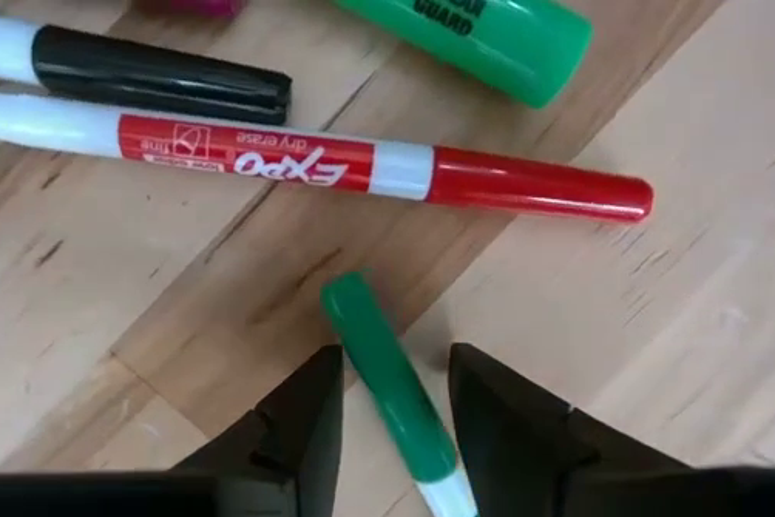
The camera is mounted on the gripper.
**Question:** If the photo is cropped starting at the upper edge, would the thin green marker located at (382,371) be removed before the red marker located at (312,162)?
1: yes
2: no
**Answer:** 2

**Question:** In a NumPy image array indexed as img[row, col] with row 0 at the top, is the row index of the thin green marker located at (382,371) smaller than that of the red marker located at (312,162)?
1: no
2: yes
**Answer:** 1

